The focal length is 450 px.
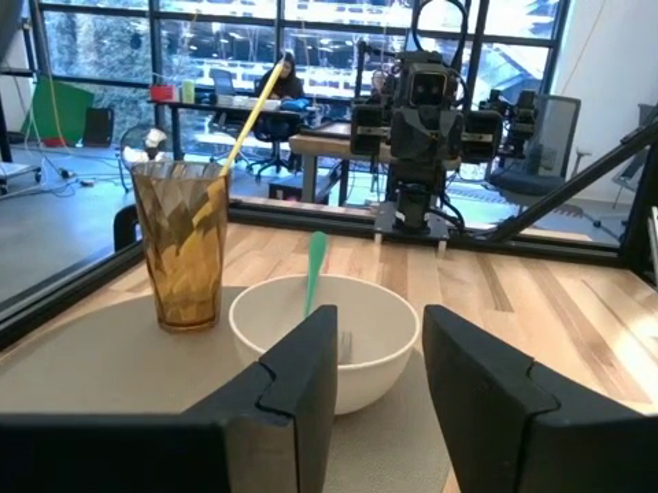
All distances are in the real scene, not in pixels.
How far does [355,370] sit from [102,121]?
513.3 centimetres

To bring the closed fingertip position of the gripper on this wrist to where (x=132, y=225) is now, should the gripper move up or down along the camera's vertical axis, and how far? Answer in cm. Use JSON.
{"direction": "up", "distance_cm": 5.3}

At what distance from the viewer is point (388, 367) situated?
11.94 inches

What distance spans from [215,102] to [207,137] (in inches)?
22.54

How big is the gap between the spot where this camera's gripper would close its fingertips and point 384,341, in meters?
0.287

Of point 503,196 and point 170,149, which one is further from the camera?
point 170,149

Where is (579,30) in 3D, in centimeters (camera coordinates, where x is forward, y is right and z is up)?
(378.9, 218.5, 188.6)

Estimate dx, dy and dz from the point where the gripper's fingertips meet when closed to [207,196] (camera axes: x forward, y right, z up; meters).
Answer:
(0.298, -0.123, 0.065)

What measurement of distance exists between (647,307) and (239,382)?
68.3cm

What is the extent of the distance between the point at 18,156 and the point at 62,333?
16.142 ft

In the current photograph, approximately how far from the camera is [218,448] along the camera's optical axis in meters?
0.035

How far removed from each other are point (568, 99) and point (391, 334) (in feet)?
10.980

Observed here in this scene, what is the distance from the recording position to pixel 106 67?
179.24 inches

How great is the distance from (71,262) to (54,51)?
3188mm

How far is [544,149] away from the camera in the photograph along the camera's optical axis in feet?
10.501

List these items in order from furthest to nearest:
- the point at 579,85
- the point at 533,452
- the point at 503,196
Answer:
the point at 579,85
the point at 503,196
the point at 533,452

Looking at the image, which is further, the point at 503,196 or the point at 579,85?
the point at 579,85

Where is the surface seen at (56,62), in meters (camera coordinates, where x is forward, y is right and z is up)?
(4.607, -2.784, 1.889)

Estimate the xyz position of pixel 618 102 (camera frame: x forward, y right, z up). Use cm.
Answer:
(377.8, 253.5, 126.5)

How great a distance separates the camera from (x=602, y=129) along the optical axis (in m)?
3.880

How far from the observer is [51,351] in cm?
40.7

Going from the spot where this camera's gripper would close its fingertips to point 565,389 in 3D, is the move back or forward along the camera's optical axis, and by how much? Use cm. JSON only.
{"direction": "back", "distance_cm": 4.5}

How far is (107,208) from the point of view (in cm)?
350.3

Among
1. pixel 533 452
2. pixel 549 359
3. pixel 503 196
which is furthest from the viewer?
pixel 503 196

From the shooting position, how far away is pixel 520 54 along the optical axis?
4.116 metres

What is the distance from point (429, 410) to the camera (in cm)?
36.4

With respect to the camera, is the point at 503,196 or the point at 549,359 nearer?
the point at 549,359
